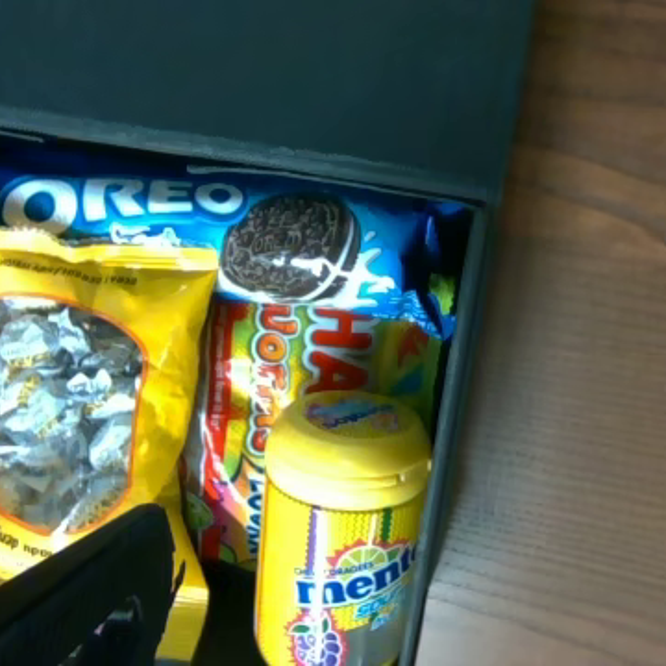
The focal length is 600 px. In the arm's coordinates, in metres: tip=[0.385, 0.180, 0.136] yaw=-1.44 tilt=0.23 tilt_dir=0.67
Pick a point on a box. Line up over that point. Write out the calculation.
Box: pixel (335, 91)
Spot straight below the gripper: (452, 405)
Error right in the picture ~ -0.031 m
Error up in the picture ~ 0.079 m
Picture right, in the arm's axes = (cos(yaw), sin(yaw)) = (cos(-1.44), sin(-1.44)) = (0.130, -0.991)
Picture up, in the arm's axes = (-sin(yaw), cos(yaw)) = (0.991, 0.130)
Move = error right * picture right + error up * picture up = -0.031 * (0.130, -0.991) + 0.079 * (0.991, 0.130) = (0.074, 0.041) m
New position = tip + move = (0.385, 0.180) + (0.074, 0.041) = (0.459, 0.221) m
Distance to move = sqrt(0.074**2 + 0.041**2) = 0.085 m
Lined up already (within 0.02 m)? 0.085 >= 0.02, so no
